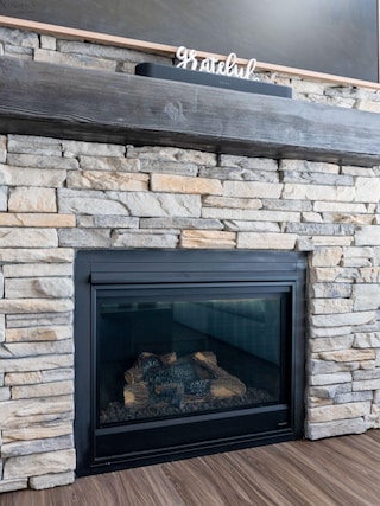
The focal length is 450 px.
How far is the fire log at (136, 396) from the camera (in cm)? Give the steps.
Edges: (136, 382), (136, 407)
Physical size ≈ 10.4 cm
Size in the image = 407 - 382 = 25 px
Distance from the camera = focal length * physical size / size in the image = 450 * 10.4 / 25 = 187.2 cm
